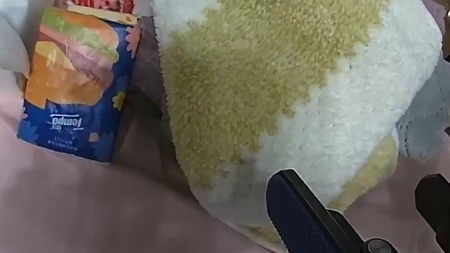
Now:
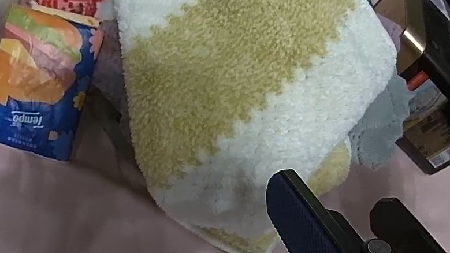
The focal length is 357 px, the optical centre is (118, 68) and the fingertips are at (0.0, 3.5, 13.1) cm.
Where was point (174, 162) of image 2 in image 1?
[216, 161]
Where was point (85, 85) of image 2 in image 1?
[124, 84]
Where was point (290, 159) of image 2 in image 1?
[335, 155]
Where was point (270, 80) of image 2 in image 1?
[313, 72]
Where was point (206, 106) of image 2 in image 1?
[248, 102]
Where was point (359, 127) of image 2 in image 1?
[406, 118]
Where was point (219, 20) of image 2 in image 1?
[257, 11]
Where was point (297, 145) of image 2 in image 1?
[343, 139]
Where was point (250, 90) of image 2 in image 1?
[293, 84]
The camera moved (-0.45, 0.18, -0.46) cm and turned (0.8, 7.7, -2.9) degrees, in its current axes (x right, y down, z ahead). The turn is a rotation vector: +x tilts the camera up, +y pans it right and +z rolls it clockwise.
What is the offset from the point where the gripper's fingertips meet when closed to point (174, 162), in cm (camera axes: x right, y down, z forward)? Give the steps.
Match in image 1: (216, 161)
Lens distortion: too large to triangulate
Depth ≈ 14.2 cm
Right of the camera = (x − centre x) × depth / focal length = (174 − 118) × 14.2 / 357 = 2.2 cm
Down from the camera = (y − centre y) × depth / focal length = (162 − 68) × 14.2 / 357 = 3.7 cm
From the fingertips = (right, down, depth) − fingertips = (2.2, 3.7, 14.2) − (0.0, 3.5, 13.1) = (2.2, 0.2, 1.1) cm
Between the fingers? maybe
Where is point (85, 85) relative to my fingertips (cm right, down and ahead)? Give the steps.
Match in image 1: (124, 84)
Lens distortion: small
Corrected for the turn = (124, 84) rotated by (-0.8, -7.7, 2.9) degrees = (75, 88)
Parallax in x = 75 − 85 = -10 px
Pixels from centre = 75 − 118 = -43 px
Depth = (focal length × move right − pixels from centre × move ahead) / parallax = (357 × (-0.45) − (-43) × (-0.46)) / (-10) = (-160.65 − 19.78) / (-10) = -180.43 / (-10) = 18.0 cm
Right of the camera = (x − centre x) × depth / focal length = (85 − 118) × 18.0 / 357 = -1.7 cm
Down from the camera = (y − centre y) × depth / focal length = (85 − 68) × 18.0 / 357 = 0.9 cm
From the fingertips = (right, down, depth) − fingertips = (-1.7, 0.9, 18.0) − (0.0, 3.5, 13.1) = (-1.7, -2.6, 4.9) cm
Between the fingers? no
